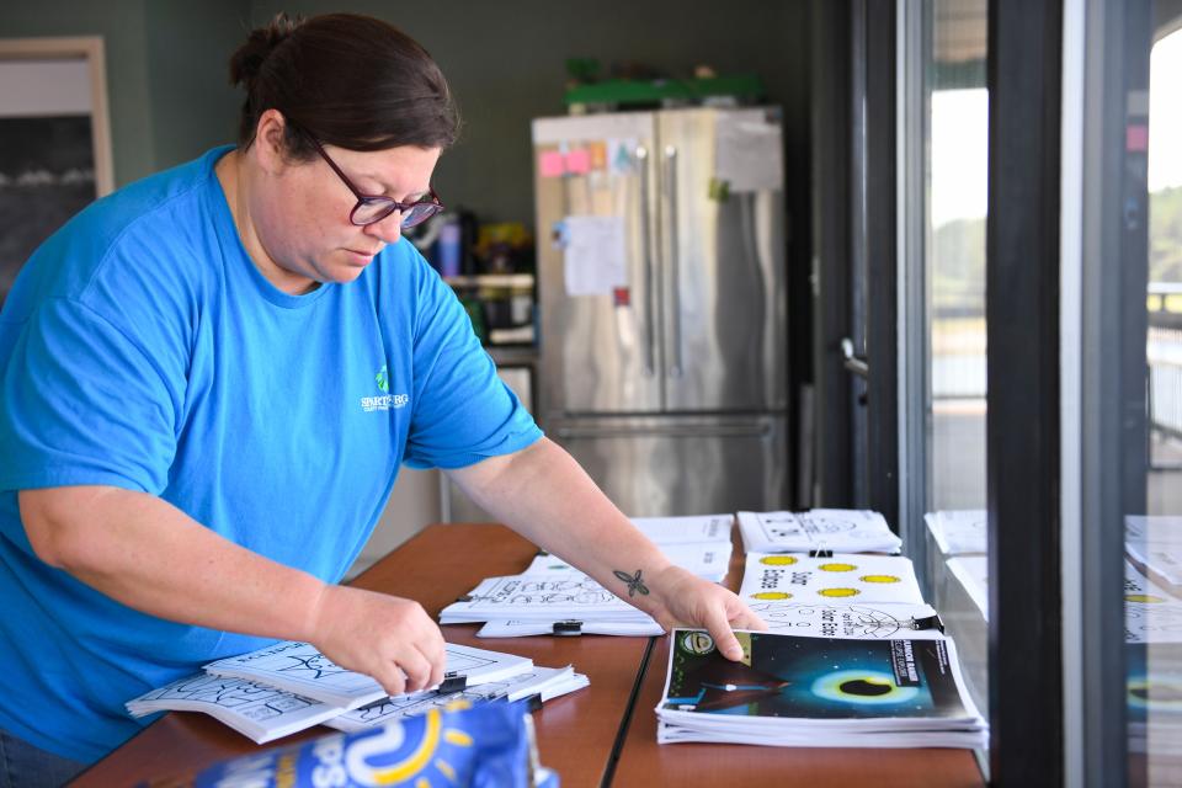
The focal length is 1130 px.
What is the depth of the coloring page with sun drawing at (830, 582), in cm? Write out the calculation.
Edges: (743, 578), (917, 579)
True size ~ 23.7 cm
Apparent size = sqrt((917 - 743)**2 + (579 - 578)**2) = 174 px
Depth = focal length * true size / apparent size = 1130 * 23.7 / 174 = 153.9 cm
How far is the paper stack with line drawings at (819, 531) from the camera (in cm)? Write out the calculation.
Edges: (740, 535), (898, 536)
True size ~ 25.4 cm
Apparent size = sqrt((898 - 740)**2 + (536 - 535)**2) = 158 px
Depth = focal length * true size / apparent size = 1130 * 25.4 / 158 = 181.7 cm
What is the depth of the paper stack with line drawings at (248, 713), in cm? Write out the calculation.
Edges: (127, 703), (342, 712)
True size ~ 21.2 cm
Apparent size = sqrt((342 - 127)**2 + (712 - 703)**2) = 215 px
Depth = focal length * true size / apparent size = 1130 * 21.2 / 215 = 111.4 cm
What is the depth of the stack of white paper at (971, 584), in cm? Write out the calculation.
Edges: (982, 556), (985, 620)
True size ~ 10.2 cm
Apparent size = sqrt((985 - 982)**2 + (620 - 556)**2) = 64 px
Depth = focal length * true size / apparent size = 1130 * 10.2 / 64 = 180.1 cm
